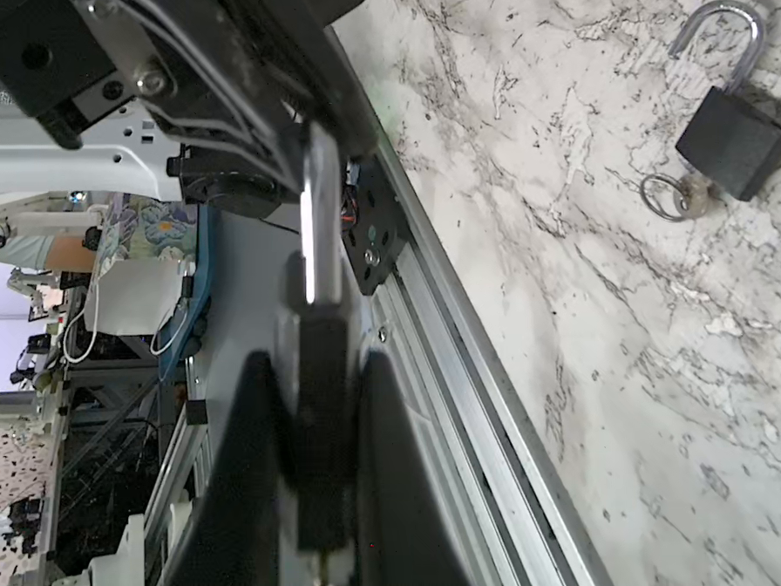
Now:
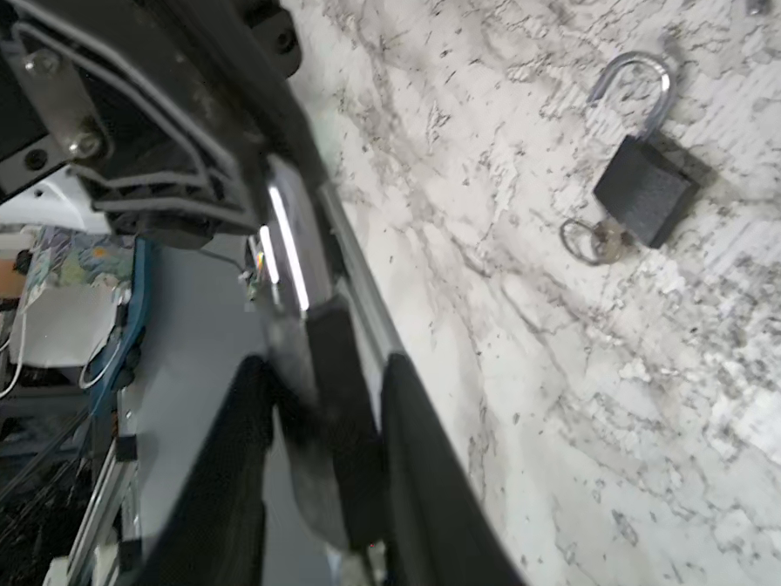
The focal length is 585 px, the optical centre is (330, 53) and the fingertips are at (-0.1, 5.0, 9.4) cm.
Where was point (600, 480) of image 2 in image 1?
[687, 435]
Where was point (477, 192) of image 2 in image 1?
[548, 153]
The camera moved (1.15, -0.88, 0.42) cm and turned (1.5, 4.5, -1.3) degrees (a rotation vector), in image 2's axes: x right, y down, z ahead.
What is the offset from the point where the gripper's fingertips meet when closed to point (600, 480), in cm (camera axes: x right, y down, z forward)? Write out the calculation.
In image 1: (687, 435)
Lens distortion: small, but non-square pixels can throw off triangulation
Depth ≈ 22.8 cm
Right of the camera ≈ 10.6 cm
Down from the camera ≈ 15.7 cm
Offset = (right, down, depth) - fingertips = (10.6, 15.7, 22.8) - (-0.1, 5.0, 9.4) = (10.7, 10.7, 13.4) cm
Between the fingers? no
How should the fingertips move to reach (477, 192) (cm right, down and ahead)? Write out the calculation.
In image 1: (548, 153)
Lens distortion: small, but non-square pixels can throw off triangulation
Depth ≈ 31.2 cm
Right of the camera ≈ 7.8 cm
Down from the camera ≈ 6.9 cm
Offset = (right, down, depth) - fingertips = (7.8, 6.9, 31.2) - (-0.1, 5.0, 9.4) = (7.9, 1.9, 21.8) cm
Between the fingers? no
